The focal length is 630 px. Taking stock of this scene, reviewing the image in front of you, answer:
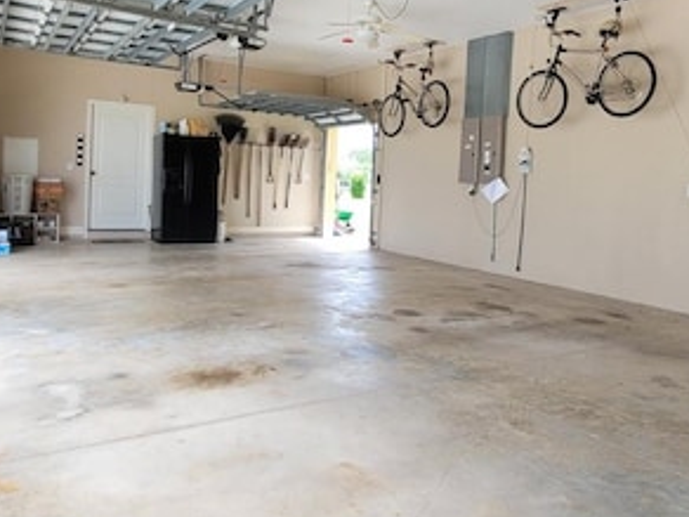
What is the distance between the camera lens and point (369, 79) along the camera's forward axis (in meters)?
10.6

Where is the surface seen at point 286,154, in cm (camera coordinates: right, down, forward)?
(-103, -195, 1162)

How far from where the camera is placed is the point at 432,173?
9.18 metres

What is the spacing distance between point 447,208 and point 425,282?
1.99 meters

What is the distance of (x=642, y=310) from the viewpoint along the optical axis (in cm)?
603

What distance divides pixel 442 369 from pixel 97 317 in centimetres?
270

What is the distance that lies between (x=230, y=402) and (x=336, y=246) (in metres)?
7.16

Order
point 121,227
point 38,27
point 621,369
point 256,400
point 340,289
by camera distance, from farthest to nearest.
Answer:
point 121,227 > point 38,27 > point 340,289 > point 621,369 > point 256,400

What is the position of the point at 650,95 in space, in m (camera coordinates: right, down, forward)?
(3.07, -1.64, 6.07)

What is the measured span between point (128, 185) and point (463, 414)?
8466 millimetres

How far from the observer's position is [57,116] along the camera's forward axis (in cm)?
981

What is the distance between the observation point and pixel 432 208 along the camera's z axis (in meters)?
9.19

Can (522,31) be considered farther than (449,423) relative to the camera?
Yes

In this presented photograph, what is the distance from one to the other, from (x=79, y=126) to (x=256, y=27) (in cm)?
464

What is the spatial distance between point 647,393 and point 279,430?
6.99 feet

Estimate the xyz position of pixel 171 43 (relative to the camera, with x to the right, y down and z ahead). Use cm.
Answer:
(-232, -293, 847)

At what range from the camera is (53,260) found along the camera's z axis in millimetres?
7828

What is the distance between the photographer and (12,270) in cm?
706

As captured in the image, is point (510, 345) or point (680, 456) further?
point (510, 345)

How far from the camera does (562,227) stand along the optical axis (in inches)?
282

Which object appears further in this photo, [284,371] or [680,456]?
[284,371]

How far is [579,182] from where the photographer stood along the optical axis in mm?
6937

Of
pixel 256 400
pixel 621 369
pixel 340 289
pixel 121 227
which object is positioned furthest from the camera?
pixel 121 227
